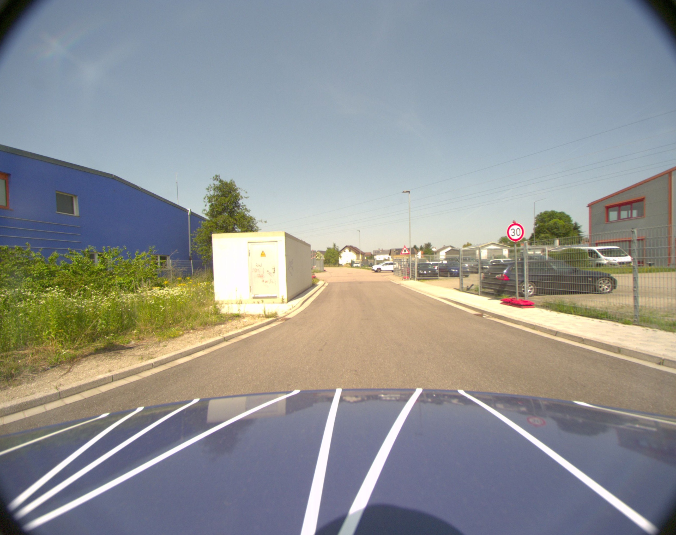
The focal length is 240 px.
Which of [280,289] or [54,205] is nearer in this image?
[280,289]

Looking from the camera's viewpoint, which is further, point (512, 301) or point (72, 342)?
point (512, 301)

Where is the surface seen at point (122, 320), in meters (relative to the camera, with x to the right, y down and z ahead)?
(-5.39, 1.25, 5.90)

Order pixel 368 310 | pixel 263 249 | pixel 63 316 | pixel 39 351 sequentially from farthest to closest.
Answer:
1. pixel 263 249
2. pixel 368 310
3. pixel 63 316
4. pixel 39 351

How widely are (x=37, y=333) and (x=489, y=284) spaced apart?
12870 mm

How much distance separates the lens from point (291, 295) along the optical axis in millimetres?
10429

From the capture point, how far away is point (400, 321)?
7111mm

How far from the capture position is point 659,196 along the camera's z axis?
18.4 m

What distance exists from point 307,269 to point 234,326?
26.2 ft

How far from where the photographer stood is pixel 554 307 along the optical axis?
22.6 feet

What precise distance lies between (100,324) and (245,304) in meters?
4.32

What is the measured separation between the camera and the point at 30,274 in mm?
8557

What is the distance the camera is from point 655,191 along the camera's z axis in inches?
731

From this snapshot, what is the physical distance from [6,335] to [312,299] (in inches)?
359

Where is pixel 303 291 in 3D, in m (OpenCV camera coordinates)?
(-1.99, 1.17, 13.29)

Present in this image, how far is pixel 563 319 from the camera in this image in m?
6.29

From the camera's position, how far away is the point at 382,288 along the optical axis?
53.4 feet

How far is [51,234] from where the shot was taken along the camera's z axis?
12.3m

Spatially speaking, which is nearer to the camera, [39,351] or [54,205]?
[39,351]

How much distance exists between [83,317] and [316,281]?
15.9 m

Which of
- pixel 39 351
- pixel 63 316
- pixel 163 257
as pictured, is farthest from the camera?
pixel 163 257

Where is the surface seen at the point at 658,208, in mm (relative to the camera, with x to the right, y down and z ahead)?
(24774, -4760, 18399)

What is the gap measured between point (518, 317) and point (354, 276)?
70.3 feet
